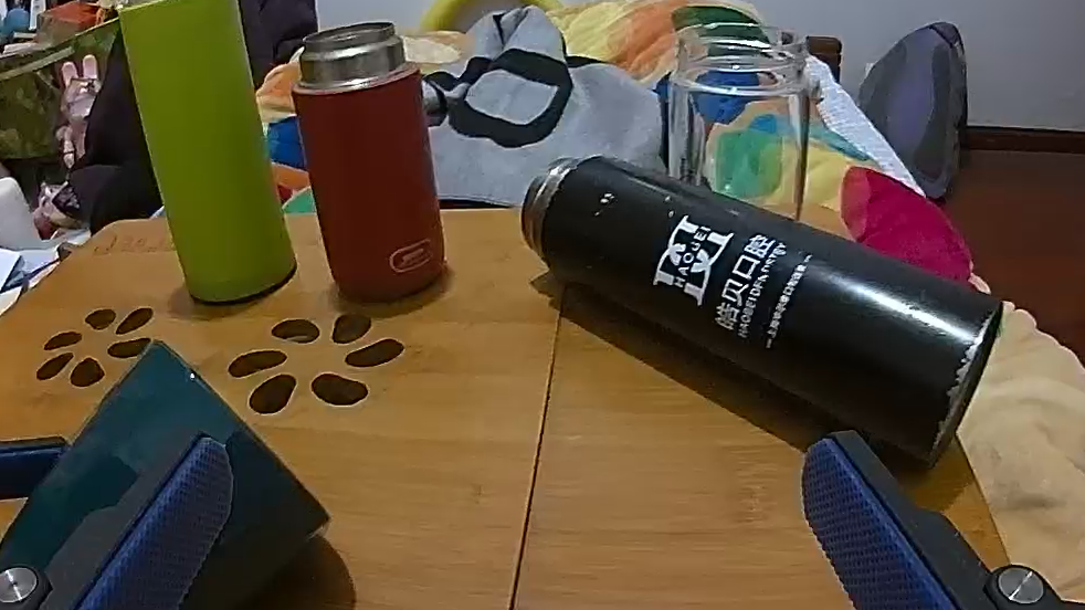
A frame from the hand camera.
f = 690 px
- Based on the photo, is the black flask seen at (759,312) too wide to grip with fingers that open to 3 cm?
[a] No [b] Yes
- [b]
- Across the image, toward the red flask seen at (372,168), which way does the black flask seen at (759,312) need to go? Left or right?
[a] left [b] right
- [a]
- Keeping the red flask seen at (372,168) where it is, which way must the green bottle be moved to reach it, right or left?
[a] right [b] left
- [a]
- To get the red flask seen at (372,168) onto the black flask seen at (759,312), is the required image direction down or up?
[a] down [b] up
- [a]
